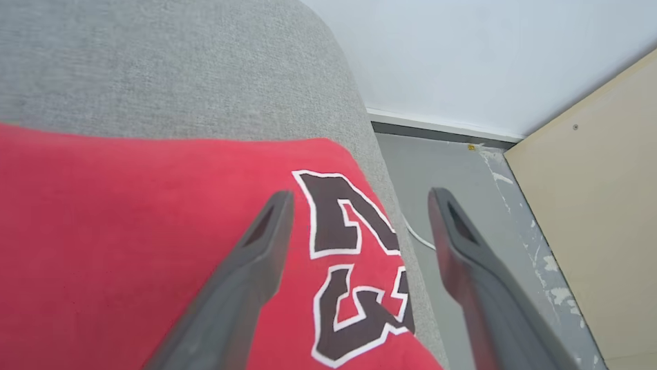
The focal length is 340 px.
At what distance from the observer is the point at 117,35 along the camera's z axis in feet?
0.652

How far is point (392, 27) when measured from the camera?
0.482 meters

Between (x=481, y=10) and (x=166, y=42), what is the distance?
1.434 ft

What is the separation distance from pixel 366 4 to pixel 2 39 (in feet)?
1.252

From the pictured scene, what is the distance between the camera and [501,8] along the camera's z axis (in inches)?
18.31

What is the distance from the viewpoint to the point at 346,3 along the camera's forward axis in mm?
443

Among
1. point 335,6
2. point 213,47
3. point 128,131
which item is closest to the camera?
point 128,131

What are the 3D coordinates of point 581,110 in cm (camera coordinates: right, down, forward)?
(53.8, -16.1, 65.8)

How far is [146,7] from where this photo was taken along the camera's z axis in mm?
221

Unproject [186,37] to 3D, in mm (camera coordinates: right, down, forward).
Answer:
(-87, -92, 224)

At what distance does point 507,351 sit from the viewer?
5.9cm

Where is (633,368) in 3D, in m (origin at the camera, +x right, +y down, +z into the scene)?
(0.558, 0.340, 0.535)

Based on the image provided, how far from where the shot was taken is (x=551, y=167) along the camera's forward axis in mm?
721

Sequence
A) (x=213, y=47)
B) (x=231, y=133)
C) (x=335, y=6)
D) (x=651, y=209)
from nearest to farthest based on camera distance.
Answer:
(x=231, y=133) < (x=213, y=47) < (x=335, y=6) < (x=651, y=209)

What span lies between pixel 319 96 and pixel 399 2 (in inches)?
11.03

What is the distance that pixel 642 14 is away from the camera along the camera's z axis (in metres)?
0.476

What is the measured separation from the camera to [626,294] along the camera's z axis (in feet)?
1.806

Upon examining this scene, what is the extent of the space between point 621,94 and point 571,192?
0.212 m

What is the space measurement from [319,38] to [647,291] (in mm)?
687

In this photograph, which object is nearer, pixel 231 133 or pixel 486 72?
pixel 231 133

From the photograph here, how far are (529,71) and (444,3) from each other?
0.249m

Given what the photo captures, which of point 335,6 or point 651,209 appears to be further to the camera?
point 651,209

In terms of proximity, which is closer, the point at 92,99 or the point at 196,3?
the point at 92,99
